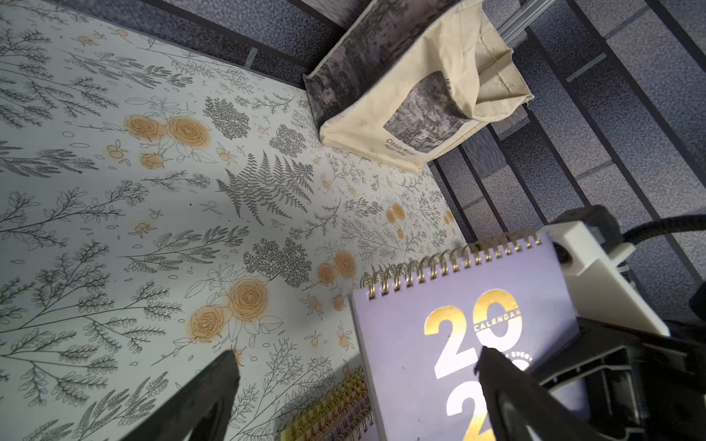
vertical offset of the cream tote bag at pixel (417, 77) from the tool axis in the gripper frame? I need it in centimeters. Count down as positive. -9.9
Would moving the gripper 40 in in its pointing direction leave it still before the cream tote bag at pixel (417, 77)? No
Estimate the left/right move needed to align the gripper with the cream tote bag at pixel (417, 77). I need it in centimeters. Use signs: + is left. -10.6
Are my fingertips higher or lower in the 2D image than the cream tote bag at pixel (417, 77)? Lower
